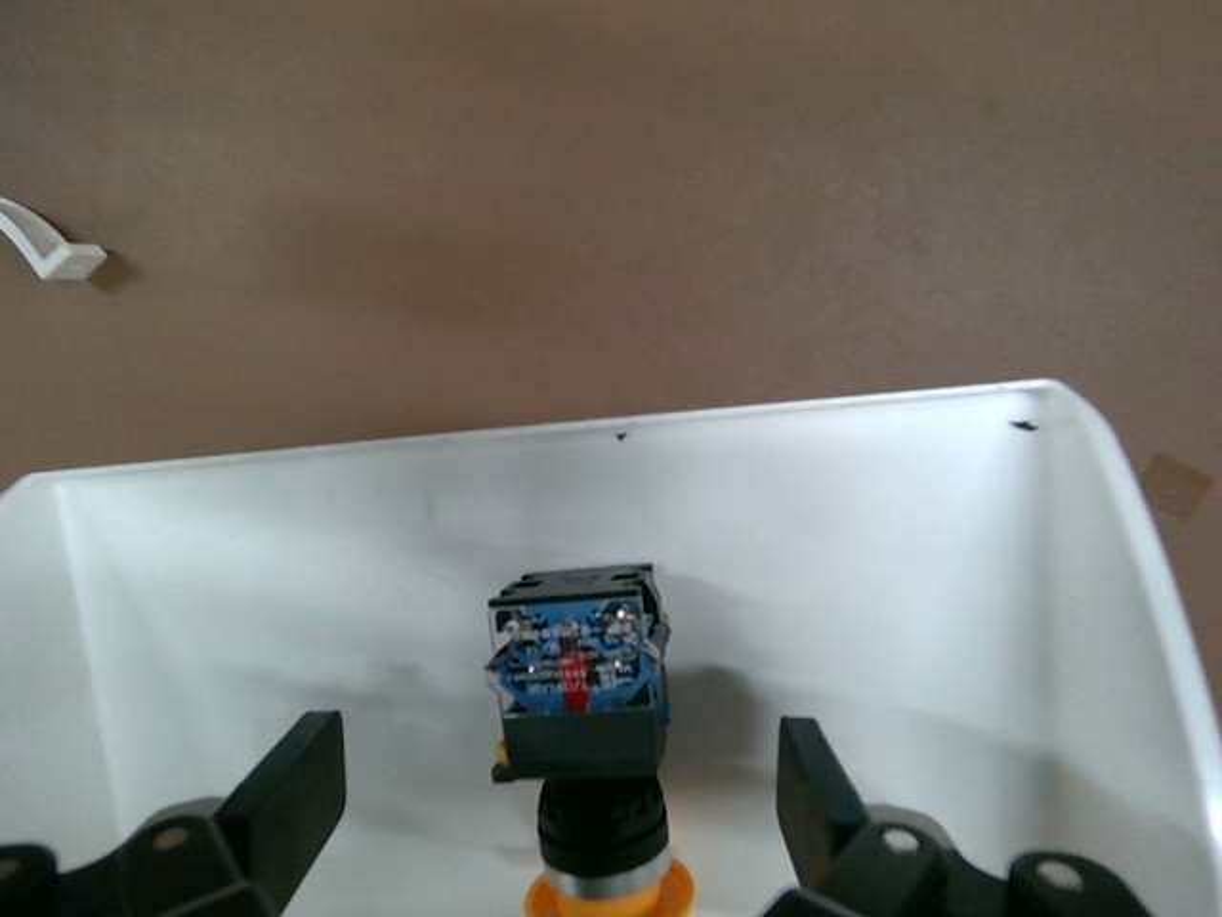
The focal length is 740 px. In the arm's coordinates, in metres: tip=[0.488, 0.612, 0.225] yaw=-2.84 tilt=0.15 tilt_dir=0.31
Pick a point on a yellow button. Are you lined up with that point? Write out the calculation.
Yellow button: pixel (577, 717)
Going straight down, the gripper lands at: (567, 730)
Gap right in the picture ≈ 0.005 m
Gap up in the picture ≈ 0.009 m
Picture right, in the arm's axes = (cos(yaw), sin(yaw)) = (cos(-2.84), sin(-2.84)) = (-0.955, -0.297)
Picture up, in the arm's axes = (-sin(yaw), cos(yaw)) = (0.297, -0.955)
Move = gap right · picture right + gap up · picture up = 0.005 · (-0.955, -0.297) + 0.009 · (0.297, -0.955) = (-0.002, -0.010) m
Target = tip + move = (0.488, 0.612) + (-0.002, -0.010) = (0.486, 0.602) m
Length of the move = √((-0.002)² + (-0.010)²) = 0.010 m
Lined up (within 0.02 m)? 0.010 < 0.02, so yes
